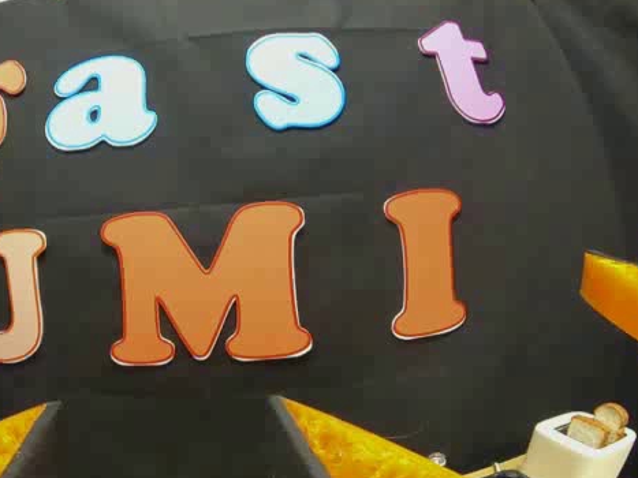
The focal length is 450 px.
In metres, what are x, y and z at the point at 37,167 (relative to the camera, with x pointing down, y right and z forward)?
(-0.167, -0.560, 0.734)

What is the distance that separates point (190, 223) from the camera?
29.83 inches

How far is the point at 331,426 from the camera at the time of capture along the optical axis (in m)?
0.14

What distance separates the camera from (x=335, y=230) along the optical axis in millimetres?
794

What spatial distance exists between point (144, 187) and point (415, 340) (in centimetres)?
60.6

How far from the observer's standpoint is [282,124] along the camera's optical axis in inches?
31.79

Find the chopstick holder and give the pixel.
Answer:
(579, 459)

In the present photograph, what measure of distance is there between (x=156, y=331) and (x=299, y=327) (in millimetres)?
259

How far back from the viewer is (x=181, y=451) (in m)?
0.73

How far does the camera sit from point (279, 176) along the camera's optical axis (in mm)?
792

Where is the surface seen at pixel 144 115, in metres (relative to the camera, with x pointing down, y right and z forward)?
(-0.281, -0.334, 0.778)

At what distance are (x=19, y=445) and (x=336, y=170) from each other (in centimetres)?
75.5

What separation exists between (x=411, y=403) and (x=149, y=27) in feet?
3.40

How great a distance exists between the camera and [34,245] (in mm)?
717

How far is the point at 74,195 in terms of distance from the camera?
738 mm
